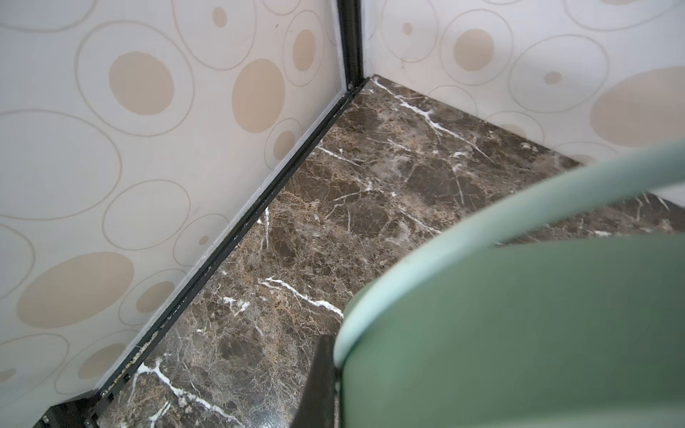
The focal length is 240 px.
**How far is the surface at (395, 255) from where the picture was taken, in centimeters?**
36.2 cm

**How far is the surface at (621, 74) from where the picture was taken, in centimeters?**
28.4 cm

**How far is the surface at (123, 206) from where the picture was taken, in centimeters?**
29.3 cm

